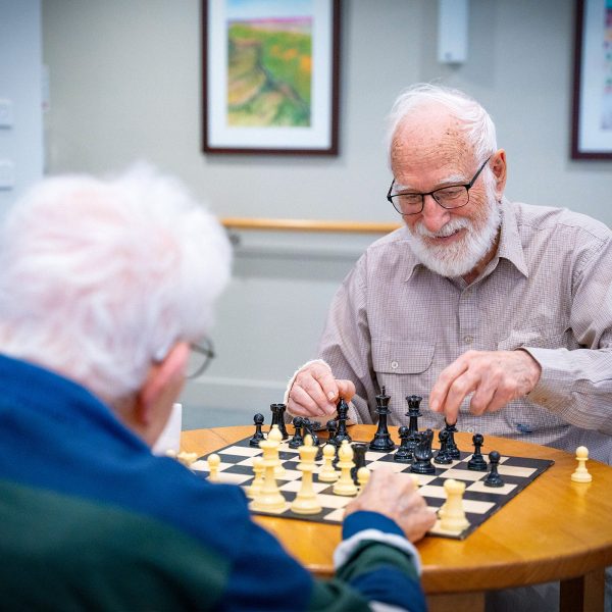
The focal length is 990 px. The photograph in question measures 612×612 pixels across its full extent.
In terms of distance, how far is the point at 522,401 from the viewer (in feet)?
8.65

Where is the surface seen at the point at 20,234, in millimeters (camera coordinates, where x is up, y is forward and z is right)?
(87, 1196, -345)

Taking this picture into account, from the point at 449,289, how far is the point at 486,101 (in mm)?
2842

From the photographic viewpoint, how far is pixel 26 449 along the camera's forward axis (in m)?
1.11

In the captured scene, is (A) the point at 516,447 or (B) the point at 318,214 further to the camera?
(B) the point at 318,214

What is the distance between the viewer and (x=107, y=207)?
1201 millimetres

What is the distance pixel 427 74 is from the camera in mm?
5496

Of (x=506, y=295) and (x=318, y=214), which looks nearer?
(x=506, y=295)

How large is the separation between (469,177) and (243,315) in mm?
3465

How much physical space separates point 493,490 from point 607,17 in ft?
12.6

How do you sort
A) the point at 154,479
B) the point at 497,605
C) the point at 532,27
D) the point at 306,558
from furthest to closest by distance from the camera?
the point at 532,27 → the point at 497,605 → the point at 306,558 → the point at 154,479

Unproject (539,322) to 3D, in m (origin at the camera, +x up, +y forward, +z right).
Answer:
(-0.05, 2.71, 0.64)

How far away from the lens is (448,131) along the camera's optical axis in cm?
271

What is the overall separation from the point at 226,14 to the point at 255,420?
3.99 m

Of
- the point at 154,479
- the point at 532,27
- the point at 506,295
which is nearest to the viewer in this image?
the point at 154,479

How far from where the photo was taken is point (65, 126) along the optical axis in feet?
20.8

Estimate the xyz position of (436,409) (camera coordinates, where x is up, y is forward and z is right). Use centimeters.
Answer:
(-23, 221, 29)

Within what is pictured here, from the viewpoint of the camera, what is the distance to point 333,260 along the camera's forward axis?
230 inches

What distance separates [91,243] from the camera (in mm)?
1159

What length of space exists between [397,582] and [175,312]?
50 centimetres

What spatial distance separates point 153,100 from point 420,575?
4.97 m

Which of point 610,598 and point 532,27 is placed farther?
point 532,27

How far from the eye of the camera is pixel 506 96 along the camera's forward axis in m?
5.37
